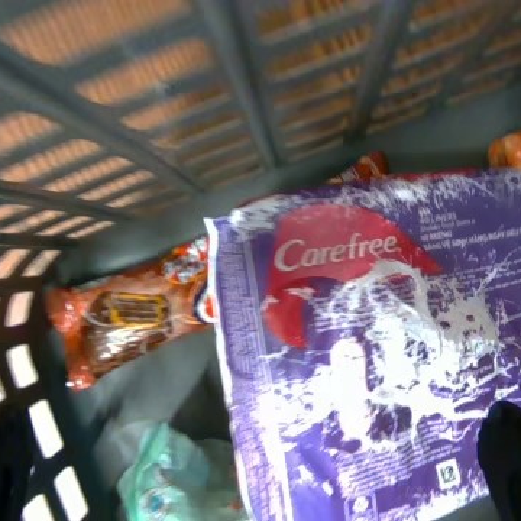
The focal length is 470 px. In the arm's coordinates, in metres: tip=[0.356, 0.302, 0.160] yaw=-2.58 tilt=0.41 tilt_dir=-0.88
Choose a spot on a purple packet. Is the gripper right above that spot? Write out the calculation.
Purple packet: pixel (387, 327)
Where the gripper would land: (259, 364)
Gap right in the image ≈ 0.038 m
Gap up in the image ≈ 0.012 m
Image right, in the arm's axes = (cos(yaw), sin(yaw)) = (cos(-2.58), sin(-2.58)) = (-0.846, -0.533)
Image up, in the arm's axes = (-sin(yaw), cos(yaw)) = (0.533, -0.846)
Move = gap right · image right + gap up · image up = 0.038 · (-0.846, -0.533) + 0.012 · (0.533, -0.846) = (-0.026, -0.030) m
New position = tip + move = (0.356, 0.302) + (-0.026, -0.030) = (0.330, 0.272) m
Length of the move = √((-0.026)² + (-0.030)²) = 0.040 m
Lined up (within 0.02 m)? 0.040 ≥ 0.02, so no
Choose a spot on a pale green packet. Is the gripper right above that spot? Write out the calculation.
Pale green packet: pixel (178, 485)
Where the gripper would land: (259, 364)
Gap right in the image ≈ -0.037 m
Gap up in the image ≈ -0.072 m
Image right, in the arm's axes = (cos(yaw), sin(yaw)) = (cos(-2.58), sin(-2.58)) = (-0.846, -0.533)
Image up, in the arm's axes = (-sin(yaw), cos(yaw)) = (0.533, -0.846)
Move = gap right · image right + gap up · image up = -0.037 · (-0.846, -0.533) + (-0.072) · (0.533, -0.846) = (-0.007, 0.081) m
New position = tip + move = (0.356, 0.302) + (-0.007, 0.081) = (0.349, 0.383) m
Length of the move = √((-0.007)² + 0.081²) = 0.081 m
Lined up (within 0.02 m)? 0.081 ≥ 0.02, so no
